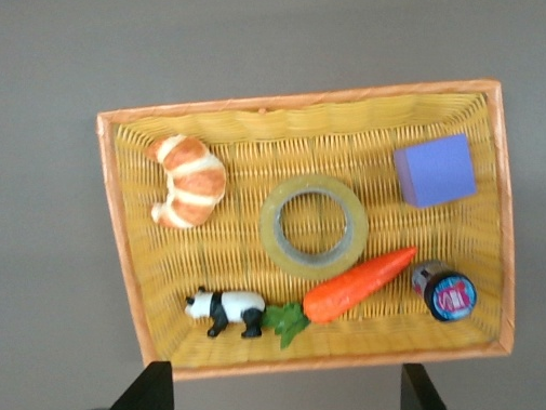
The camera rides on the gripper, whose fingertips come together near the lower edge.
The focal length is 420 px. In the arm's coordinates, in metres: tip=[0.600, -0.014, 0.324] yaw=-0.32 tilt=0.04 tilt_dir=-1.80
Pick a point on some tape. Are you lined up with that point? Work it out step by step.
Tape: pixel (324, 265)
Where the gripper would land: (302, 252)
Offset right in the picture ~ 0.024 m
Offset up in the picture ~ -0.011 m
Picture right, in the arm's axes = (cos(yaw), sin(yaw)) = (cos(-0.32), sin(-0.32)) = (0.949, -0.315)
Picture up, in the arm's axes = (-sin(yaw), cos(yaw)) = (0.315, 0.949)
Move = offset right * picture right + offset up * picture up = 0.024 * (0.949, -0.315) + (-0.011) * (0.315, 0.949) = (0.019, -0.018) m
New position = tip + move = (0.600, -0.014) + (0.019, -0.018) = (0.619, -0.032) m
Distance to move = sqrt(0.019**2 + (-0.018)**2) = 0.026 m
Lined up (within 0.02 m)? 0.026 >= 0.02, so no
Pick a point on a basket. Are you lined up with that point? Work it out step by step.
Basket: pixel (344, 134)
Where the gripper would land: (302, 252)
Offset right in the picture ~ 0.049 m
Offset up in the picture ~ 0.129 m
Picture right, in the arm's axes = (cos(yaw), sin(yaw)) = (cos(-0.32), sin(-0.32)) = (0.949, -0.315)
Picture up, in the arm's axes = (-sin(yaw), cos(yaw)) = (0.315, 0.949)
Move = offset right * picture right + offset up * picture up = 0.049 * (0.949, -0.315) + 0.129 * (0.315, 0.949) = (0.087, 0.107) m
New position = tip + move = (0.600, -0.014) + (0.087, 0.107) = (0.687, 0.093) m
Distance to move = sqrt(0.087**2 + 0.107**2) = 0.138 m
Lined up (within 0.02 m)? 0.138 >= 0.02, so no
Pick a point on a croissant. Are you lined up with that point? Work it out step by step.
Croissant: pixel (195, 172)
Where the gripper would land: (302, 252)
Offset right in the picture ~ -0.106 m
Offset up in the picture ~ 0.090 m
Picture right, in the arm's axes = (cos(yaw), sin(yaw)) = (cos(-0.32), sin(-0.32)) = (0.949, -0.315)
Picture up, in the arm's axes = (-sin(yaw), cos(yaw)) = (0.315, 0.949)
Move = offset right * picture right + offset up * picture up = -0.106 * (0.949, -0.315) + 0.090 * (0.315, 0.949) = (-0.072, 0.119) m
New position = tip + move = (0.600, -0.014) + (-0.072, 0.119) = (0.528, 0.105) m
Distance to move = sqrt((-0.072)**2 + 0.119**2) = 0.139 m
Lined up (within 0.02 m)? 0.139 >= 0.02, so no
